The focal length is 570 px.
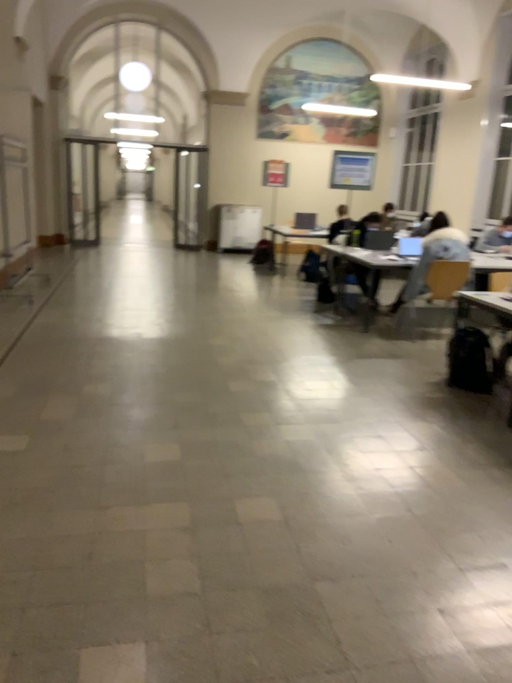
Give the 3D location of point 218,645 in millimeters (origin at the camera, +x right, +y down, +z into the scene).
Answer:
(-112, 966, 1771)

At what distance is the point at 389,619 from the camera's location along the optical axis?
6.32 feet

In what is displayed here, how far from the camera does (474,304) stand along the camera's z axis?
4297mm

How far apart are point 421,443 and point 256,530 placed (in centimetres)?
136

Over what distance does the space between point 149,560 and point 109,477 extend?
66cm

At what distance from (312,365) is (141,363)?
4.41 ft

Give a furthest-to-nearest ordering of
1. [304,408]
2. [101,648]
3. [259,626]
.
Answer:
[304,408] > [259,626] > [101,648]

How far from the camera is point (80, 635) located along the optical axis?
1774 millimetres

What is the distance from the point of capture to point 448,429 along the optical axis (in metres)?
3.52

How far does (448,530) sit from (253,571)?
2.96ft

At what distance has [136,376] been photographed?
4062mm

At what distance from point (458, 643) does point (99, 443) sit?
6.43 ft

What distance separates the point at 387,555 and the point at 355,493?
0.47 metres

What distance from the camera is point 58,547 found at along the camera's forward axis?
7.18 feet

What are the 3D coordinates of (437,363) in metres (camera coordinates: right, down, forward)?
(1.55, 0.24, 4.85)

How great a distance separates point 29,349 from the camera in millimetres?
4520

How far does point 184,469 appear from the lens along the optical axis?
111 inches

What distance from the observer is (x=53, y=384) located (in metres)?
3.84

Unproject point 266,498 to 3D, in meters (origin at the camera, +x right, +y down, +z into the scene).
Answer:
(0.05, 0.75, 2.62)

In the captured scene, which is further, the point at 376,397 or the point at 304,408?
the point at 376,397

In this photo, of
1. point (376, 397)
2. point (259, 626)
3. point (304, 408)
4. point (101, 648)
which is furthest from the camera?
point (376, 397)

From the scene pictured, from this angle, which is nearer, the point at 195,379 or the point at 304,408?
the point at 304,408
